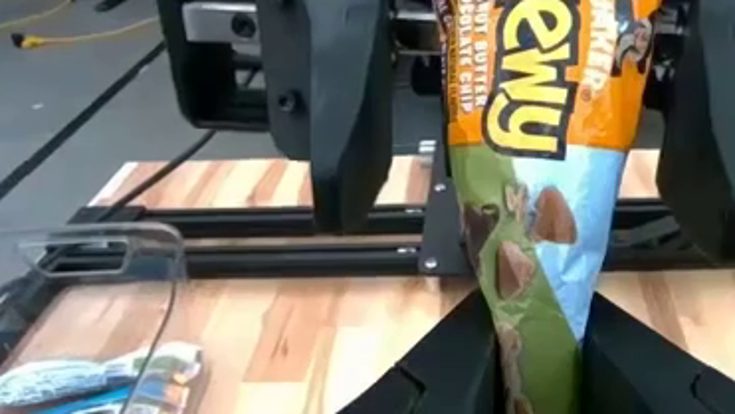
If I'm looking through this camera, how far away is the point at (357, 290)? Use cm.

About 51.1 centimeters

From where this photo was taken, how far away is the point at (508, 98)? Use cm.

About 9.0 centimeters

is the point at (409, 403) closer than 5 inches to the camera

Yes

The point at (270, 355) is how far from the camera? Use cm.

About 47.0 centimeters

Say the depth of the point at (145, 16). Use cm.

About 381.0 centimeters

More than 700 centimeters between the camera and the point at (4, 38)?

No

